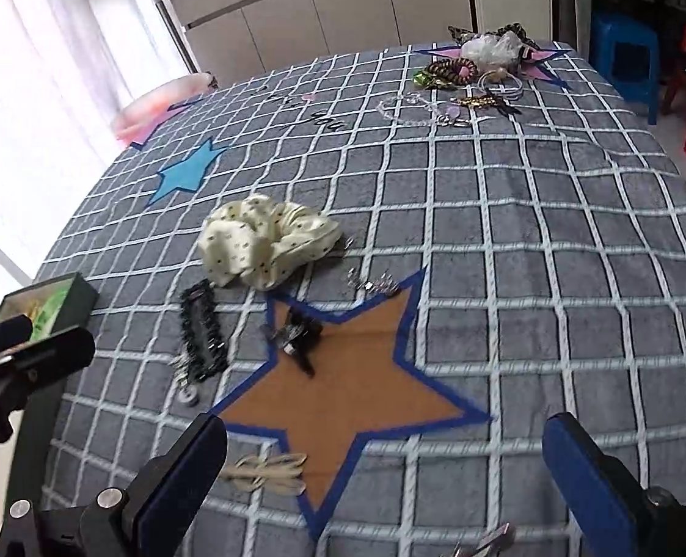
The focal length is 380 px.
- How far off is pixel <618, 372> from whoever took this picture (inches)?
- 6.0in
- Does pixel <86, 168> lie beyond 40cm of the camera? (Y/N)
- Y
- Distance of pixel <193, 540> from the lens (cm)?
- 16.0cm
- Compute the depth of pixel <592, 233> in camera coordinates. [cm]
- 21.4cm
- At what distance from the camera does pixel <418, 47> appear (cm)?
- 50.3cm
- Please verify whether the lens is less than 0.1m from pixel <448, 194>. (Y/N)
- N
